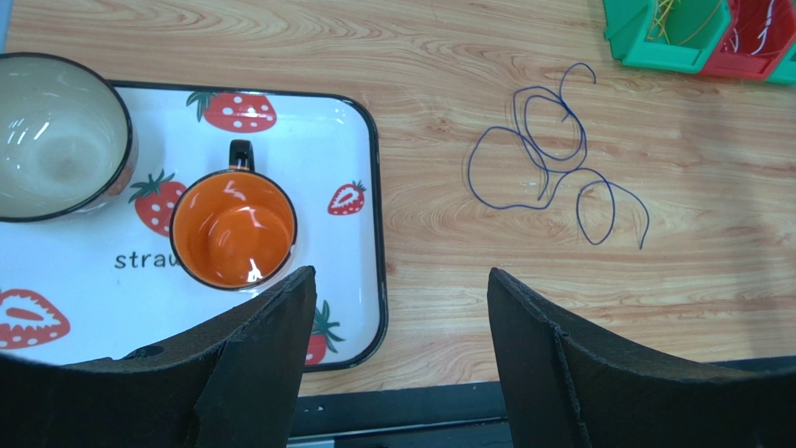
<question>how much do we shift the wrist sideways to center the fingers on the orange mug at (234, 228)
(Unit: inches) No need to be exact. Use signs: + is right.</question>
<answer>-6</answer>
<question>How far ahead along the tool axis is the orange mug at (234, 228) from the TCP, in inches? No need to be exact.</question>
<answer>6</answer>
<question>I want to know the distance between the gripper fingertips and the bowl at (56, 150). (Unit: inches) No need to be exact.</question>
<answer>14</answer>
